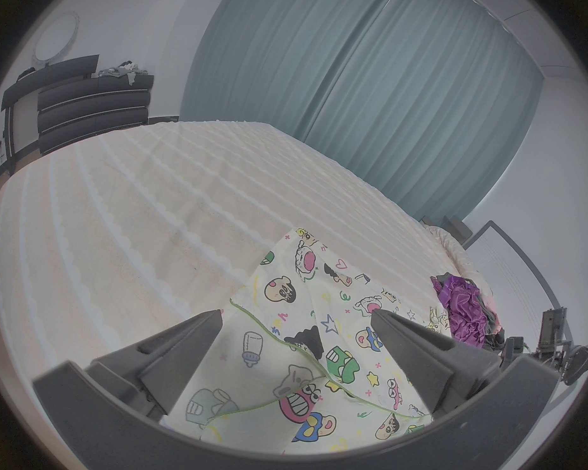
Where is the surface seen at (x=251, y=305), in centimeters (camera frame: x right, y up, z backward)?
(-4.9, -8.2, -18.0)

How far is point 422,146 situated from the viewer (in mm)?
1000

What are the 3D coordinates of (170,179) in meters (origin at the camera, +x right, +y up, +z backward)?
(-0.238, 0.105, -0.260)

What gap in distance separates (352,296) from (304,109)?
1.439 metres

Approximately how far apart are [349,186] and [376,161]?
0.725 m

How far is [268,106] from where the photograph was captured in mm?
1196

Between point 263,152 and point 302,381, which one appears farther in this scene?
point 263,152

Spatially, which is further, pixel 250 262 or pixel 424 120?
pixel 424 120

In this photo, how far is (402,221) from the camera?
785 millimetres

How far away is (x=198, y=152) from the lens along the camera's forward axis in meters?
0.370

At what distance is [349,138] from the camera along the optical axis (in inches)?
46.03

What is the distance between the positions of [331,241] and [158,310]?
31.4 centimetres

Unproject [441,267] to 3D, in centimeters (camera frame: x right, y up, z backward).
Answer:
(69.8, -15.8, -60.8)

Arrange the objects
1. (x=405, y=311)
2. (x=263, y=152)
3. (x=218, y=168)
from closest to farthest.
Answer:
(x=405, y=311) < (x=218, y=168) < (x=263, y=152)

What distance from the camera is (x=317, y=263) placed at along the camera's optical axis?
275 mm

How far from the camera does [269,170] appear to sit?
0.466m

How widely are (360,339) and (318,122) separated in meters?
1.449

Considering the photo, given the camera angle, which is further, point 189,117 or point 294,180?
point 189,117

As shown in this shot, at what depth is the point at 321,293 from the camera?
0.776 ft

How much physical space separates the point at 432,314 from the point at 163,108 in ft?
8.505

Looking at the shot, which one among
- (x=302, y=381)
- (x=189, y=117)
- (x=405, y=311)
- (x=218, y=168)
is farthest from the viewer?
(x=189, y=117)

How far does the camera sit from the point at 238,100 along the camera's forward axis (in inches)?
47.93

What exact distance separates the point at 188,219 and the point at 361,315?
0.309m
